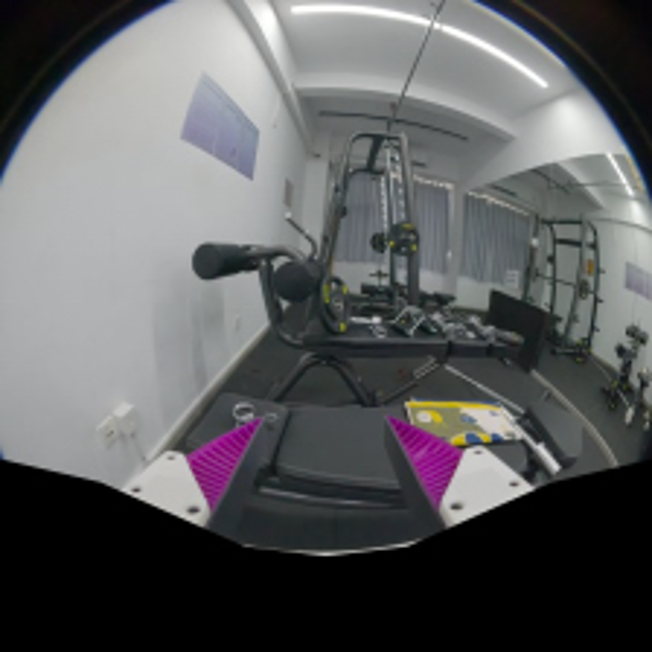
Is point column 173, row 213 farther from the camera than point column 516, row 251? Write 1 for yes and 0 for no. 0
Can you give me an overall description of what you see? You are looking through a wide fisheye lens at a room with pale walls, a dark floor and strip lighting on the ceiling. Black exercise equipment fills the middle, including a padded bench and a tall metal frame with weight plates, with grey curtains behind it. A mirror on the right reflects part of the room, and two gripper fingers with magenta ribbed sides show at the bottom.
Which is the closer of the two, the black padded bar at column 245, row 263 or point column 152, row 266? point column 152, row 266
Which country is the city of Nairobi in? Nairobi is in Kenya.
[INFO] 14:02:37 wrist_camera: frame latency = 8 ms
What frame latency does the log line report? The log line reports a frame latency of 8 ms.
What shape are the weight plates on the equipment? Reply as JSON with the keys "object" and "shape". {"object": "weight plates", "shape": "round"}
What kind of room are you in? A home-style or small gym
